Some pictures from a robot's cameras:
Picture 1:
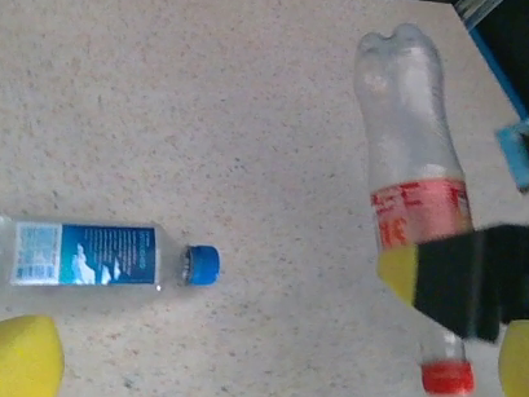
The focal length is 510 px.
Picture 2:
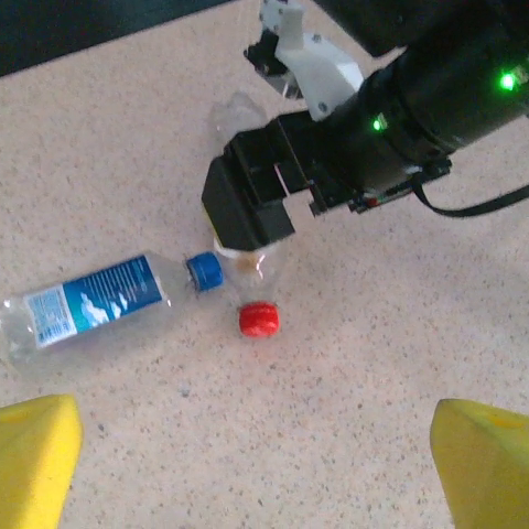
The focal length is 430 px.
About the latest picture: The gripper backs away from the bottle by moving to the right.
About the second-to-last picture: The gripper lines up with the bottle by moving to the left.
